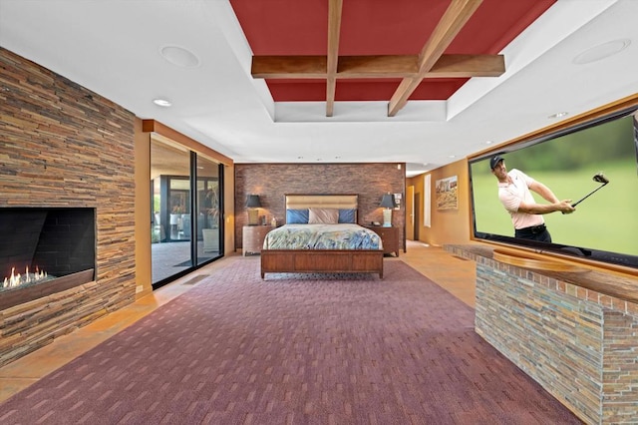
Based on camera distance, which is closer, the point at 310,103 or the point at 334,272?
the point at 310,103

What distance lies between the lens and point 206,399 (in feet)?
5.57

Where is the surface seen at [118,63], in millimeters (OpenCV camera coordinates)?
(-1692, -1255, 2242)

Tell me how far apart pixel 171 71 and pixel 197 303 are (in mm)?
2666

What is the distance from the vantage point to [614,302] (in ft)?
3.99

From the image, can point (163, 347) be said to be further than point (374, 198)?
No

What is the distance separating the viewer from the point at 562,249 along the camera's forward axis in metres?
1.85

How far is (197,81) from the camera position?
2.53 meters

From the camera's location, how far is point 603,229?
1646 millimetres

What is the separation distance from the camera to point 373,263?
14.9 feet

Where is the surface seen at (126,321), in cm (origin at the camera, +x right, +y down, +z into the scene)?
(-209, 118, 288)

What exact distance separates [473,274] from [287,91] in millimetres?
4388

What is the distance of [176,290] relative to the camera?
3.97 m

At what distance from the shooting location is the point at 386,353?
2.23 m

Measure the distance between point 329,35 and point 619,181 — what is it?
6.56ft

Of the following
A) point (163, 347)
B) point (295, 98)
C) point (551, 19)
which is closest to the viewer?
point (551, 19)

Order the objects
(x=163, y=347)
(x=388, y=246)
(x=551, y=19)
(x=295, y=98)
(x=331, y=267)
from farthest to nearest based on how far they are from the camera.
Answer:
(x=388, y=246)
(x=331, y=267)
(x=295, y=98)
(x=163, y=347)
(x=551, y=19)

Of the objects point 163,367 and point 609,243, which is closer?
point 609,243

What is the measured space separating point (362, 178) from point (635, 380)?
6.17 meters

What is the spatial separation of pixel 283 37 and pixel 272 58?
238 millimetres

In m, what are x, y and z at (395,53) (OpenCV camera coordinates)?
(0.74, -1.53, 2.57)

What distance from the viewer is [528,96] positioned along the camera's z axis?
2.78 meters

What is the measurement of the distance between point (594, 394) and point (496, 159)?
168 cm
